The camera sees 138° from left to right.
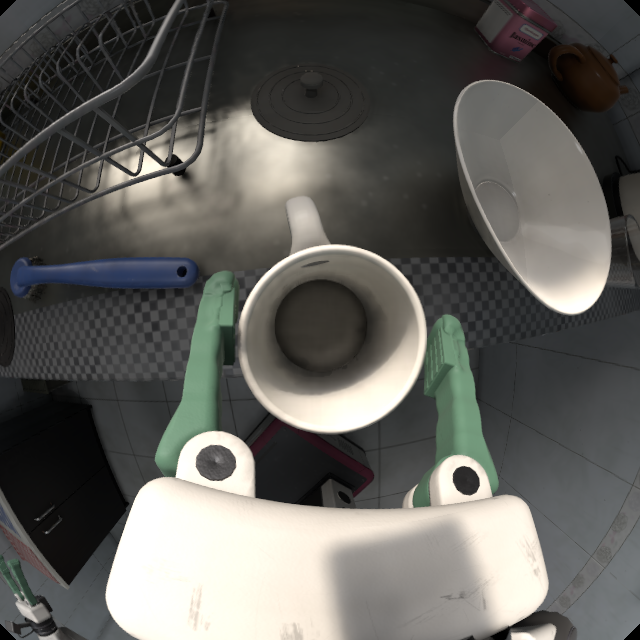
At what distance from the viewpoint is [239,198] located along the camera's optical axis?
0.190m

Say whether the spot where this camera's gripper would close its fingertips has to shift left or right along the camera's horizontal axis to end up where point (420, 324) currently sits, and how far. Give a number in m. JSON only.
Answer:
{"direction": "right", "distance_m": 0.033}

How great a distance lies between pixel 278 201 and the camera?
7.57 inches

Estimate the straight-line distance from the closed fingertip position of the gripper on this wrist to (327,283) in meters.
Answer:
0.061

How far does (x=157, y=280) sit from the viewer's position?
17.5 centimetres

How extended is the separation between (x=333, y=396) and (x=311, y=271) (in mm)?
70

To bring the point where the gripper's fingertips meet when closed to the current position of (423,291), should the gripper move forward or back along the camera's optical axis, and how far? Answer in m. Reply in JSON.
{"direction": "forward", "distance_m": 0.068}

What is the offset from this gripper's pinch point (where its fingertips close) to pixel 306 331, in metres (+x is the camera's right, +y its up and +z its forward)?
(-0.019, -0.011, 0.057)

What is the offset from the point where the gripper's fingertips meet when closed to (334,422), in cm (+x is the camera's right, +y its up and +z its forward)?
(-0.3, -4.8, -2.4)

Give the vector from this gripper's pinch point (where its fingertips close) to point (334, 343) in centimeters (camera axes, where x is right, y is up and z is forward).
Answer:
(0.1, -1.9, 5.9)

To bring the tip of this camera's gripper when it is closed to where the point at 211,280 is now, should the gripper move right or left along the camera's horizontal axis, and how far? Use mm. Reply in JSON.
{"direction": "left", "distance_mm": 59}

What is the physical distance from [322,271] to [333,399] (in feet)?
0.236

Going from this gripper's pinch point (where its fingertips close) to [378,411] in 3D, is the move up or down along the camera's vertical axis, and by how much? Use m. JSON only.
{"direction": "down", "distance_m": 0.042}

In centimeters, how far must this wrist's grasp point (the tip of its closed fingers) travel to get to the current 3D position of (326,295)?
5.9

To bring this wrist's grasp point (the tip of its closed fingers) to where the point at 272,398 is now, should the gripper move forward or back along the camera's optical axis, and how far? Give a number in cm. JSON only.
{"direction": "back", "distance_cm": 2.6}

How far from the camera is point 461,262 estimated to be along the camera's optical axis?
0.204m

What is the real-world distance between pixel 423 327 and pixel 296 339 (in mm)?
106

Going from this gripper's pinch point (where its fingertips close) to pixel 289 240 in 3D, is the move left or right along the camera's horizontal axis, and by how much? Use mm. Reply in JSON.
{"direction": "left", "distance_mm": 32}

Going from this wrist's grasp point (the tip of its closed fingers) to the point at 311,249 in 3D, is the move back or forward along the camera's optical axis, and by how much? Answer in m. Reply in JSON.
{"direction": "back", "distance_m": 0.033}

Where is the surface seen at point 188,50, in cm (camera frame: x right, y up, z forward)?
(-15.8, 32.3, 17.1)
